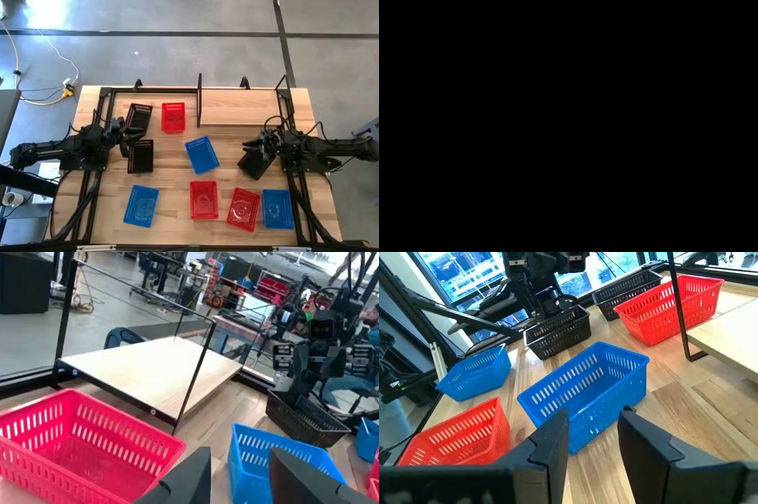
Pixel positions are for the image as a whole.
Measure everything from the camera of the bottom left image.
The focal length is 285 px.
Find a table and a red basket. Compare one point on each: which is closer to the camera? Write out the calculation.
Table: at (166, 364), depth ~ 54.1 cm
Red basket: at (78, 444), depth ~ 33.1 cm
Depths: 33.1 < 54.1
Closer: red basket
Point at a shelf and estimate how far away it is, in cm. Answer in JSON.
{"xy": [148, 375], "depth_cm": 46.3}
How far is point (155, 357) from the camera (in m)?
0.553
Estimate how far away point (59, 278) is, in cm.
296.2
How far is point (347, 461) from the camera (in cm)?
57.0
